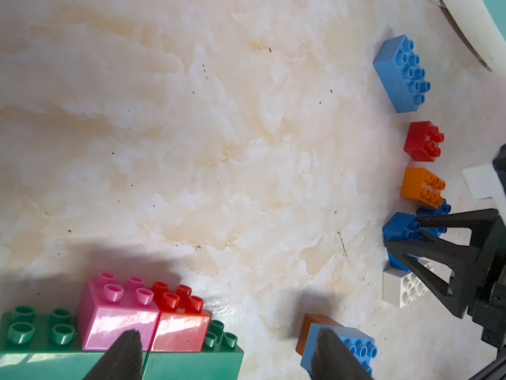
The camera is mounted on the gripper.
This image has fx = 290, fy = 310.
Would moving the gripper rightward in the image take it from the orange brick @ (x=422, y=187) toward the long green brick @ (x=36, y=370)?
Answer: no
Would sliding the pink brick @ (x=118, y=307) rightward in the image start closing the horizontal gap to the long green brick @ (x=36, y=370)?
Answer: no
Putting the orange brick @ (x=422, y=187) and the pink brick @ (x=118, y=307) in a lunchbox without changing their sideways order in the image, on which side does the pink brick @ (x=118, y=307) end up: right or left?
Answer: left
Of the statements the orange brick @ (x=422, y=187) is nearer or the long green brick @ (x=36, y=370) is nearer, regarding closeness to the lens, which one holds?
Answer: the long green brick is nearer
